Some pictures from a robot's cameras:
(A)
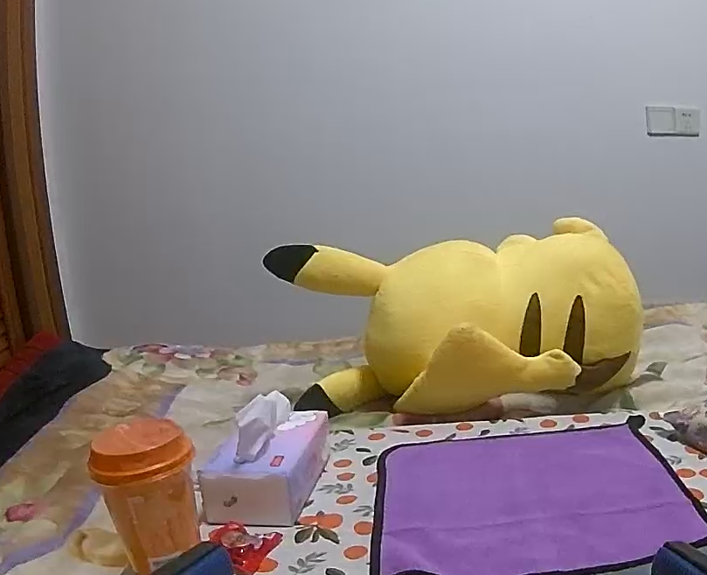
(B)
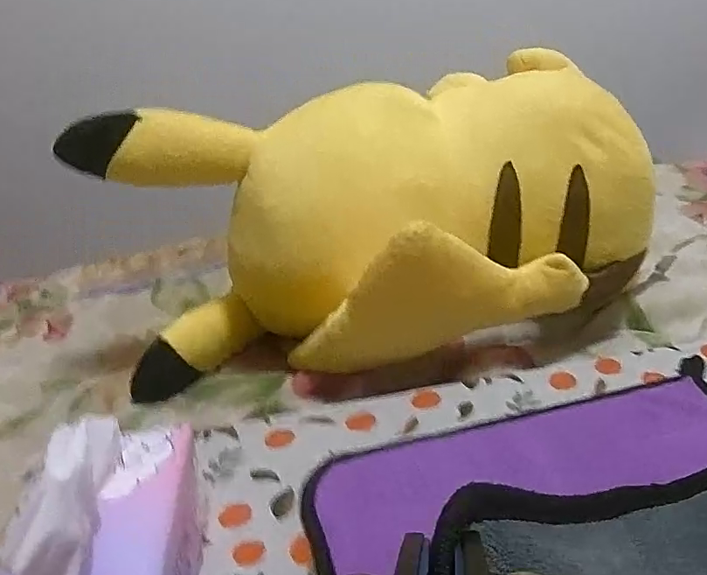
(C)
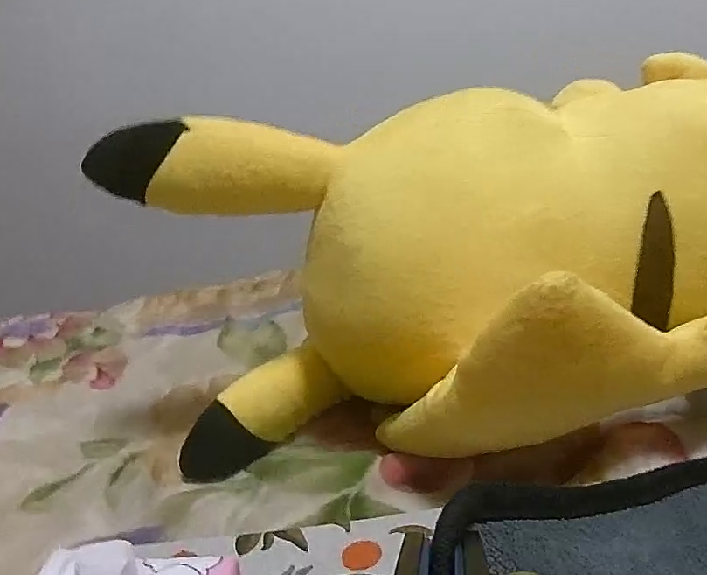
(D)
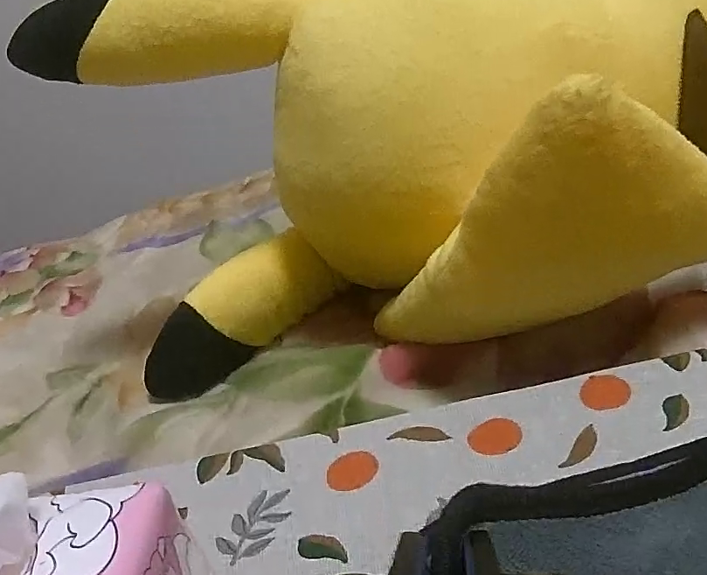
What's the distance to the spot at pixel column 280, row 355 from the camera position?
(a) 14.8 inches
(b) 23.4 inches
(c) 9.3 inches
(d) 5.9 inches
(a) 14.8 inches
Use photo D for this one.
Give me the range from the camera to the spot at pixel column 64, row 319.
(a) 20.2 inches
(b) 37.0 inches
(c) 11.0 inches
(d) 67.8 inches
(a) 20.2 inches
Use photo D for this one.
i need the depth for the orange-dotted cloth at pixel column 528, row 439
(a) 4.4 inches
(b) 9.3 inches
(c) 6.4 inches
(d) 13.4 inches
(b) 9.3 inches
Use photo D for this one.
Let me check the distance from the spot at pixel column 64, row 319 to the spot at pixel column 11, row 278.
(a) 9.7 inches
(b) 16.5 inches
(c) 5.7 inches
(c) 5.7 inches
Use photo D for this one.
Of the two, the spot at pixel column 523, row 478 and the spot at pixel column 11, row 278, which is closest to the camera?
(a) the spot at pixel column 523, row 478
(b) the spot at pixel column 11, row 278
(a) the spot at pixel column 523, row 478
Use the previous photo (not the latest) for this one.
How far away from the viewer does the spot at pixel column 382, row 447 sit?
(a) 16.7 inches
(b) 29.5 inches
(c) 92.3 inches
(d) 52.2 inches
(a) 16.7 inches
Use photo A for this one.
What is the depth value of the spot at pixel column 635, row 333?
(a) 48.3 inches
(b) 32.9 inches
(b) 32.9 inches
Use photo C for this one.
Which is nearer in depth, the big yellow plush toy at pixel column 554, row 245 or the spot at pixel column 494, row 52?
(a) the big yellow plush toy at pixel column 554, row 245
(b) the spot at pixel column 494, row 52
(a) the big yellow plush toy at pixel column 554, row 245
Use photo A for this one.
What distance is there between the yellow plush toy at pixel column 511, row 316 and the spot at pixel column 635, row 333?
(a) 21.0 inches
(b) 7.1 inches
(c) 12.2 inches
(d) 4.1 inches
(b) 7.1 inches
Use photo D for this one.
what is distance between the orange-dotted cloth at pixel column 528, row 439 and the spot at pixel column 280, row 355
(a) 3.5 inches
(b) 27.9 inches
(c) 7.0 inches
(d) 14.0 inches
(c) 7.0 inches
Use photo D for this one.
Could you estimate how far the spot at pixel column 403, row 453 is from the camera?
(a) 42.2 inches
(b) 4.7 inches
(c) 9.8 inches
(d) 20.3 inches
(c) 9.8 inches
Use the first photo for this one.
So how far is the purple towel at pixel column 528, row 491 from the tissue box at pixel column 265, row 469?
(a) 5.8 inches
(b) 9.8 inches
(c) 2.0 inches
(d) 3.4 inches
(b) 9.8 inches
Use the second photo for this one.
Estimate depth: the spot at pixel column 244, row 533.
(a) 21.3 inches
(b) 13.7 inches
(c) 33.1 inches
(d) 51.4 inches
(b) 13.7 inches
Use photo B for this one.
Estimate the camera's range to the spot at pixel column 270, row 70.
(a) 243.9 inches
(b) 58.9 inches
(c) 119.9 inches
(b) 58.9 inches
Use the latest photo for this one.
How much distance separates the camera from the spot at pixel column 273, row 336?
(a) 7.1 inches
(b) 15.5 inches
(b) 15.5 inches
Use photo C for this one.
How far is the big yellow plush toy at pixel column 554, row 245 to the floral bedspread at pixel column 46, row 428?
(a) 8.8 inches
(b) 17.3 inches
(b) 17.3 inches
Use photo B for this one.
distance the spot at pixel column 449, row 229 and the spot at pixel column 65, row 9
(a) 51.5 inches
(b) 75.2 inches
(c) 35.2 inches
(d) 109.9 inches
(a) 51.5 inches
